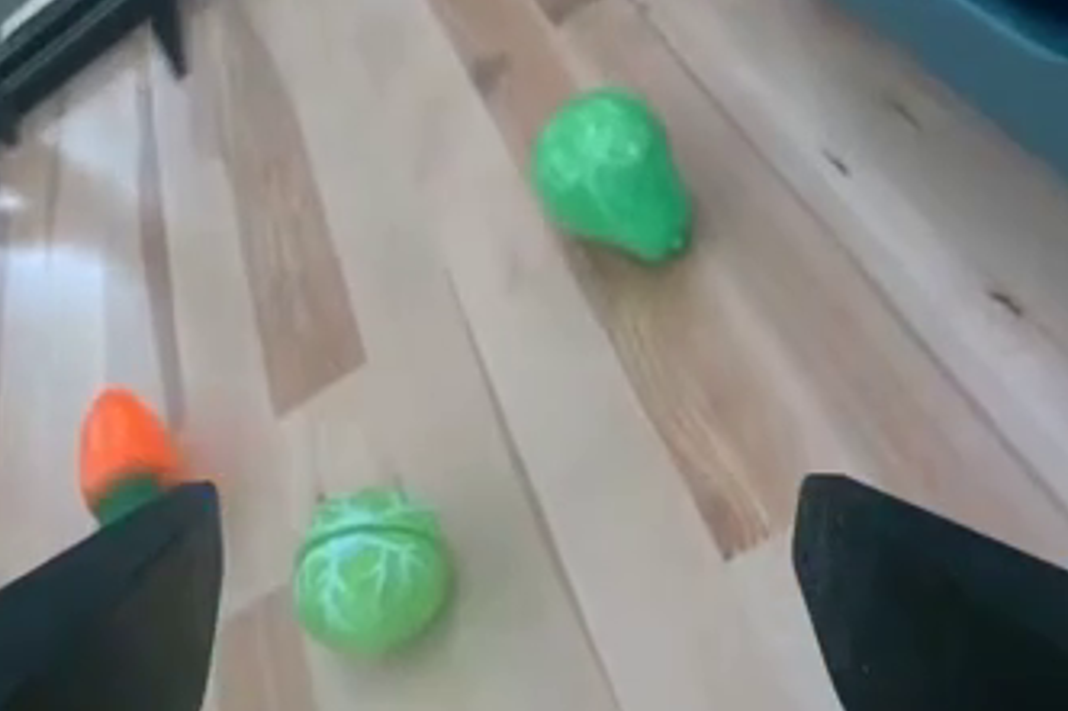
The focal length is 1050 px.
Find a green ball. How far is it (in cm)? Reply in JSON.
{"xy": [377, 561], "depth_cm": 30.7}
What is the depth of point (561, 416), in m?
0.347
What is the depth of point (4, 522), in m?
0.485
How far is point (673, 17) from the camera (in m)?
0.422
